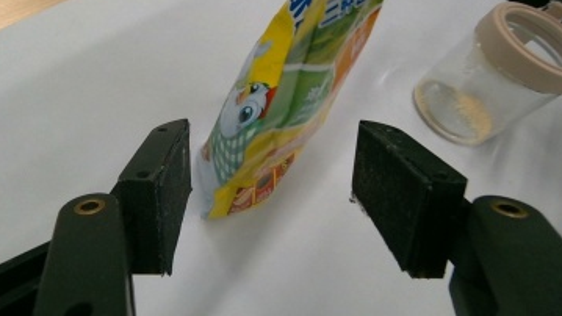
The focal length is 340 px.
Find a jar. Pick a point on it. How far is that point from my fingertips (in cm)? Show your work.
Where the fingertips would meet: at (269, 147), depth ≈ 11.2 cm
Jar: at (501, 74), depth ≈ 24.3 cm
Forward = object depth - fingertip depth = 24.3 - 11.2 = 13.1 cm
Right of the fingertips ≈ 17.9 cm
Down from the fingertips ≈ -5.0 cm
Straight-line distance = √(forward² + right² + down²) = √(13.1² + 17.9² + (-5.0)²) = 22.7 cm
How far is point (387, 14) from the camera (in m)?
0.38
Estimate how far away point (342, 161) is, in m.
0.26
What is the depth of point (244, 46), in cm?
30.0
